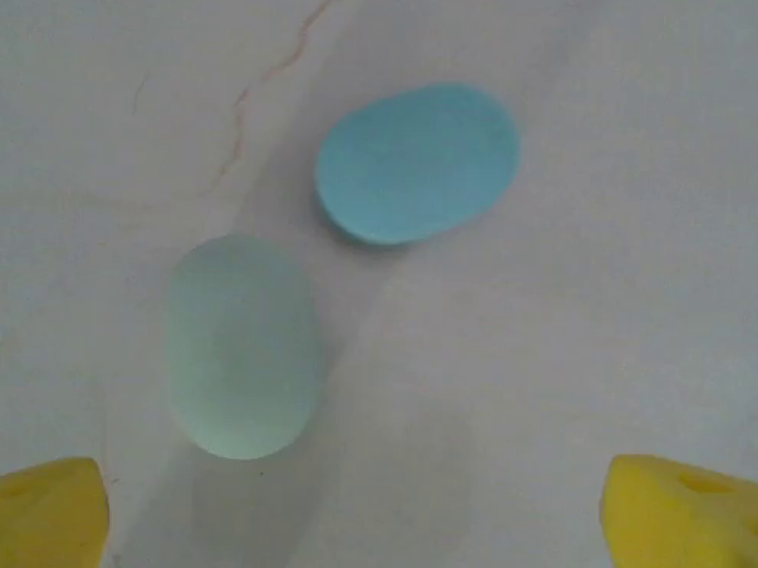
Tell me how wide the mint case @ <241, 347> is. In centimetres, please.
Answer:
approximately 4.6cm
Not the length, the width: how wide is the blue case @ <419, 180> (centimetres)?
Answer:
approximately 4.1cm
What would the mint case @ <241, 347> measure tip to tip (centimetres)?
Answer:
approximately 6.6cm
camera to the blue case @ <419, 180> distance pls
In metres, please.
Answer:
approximately 0.168m
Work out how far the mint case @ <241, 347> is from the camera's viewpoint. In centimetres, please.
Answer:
approximately 18.0cm
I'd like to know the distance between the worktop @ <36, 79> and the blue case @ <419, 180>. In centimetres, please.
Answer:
approximately 13.1cm
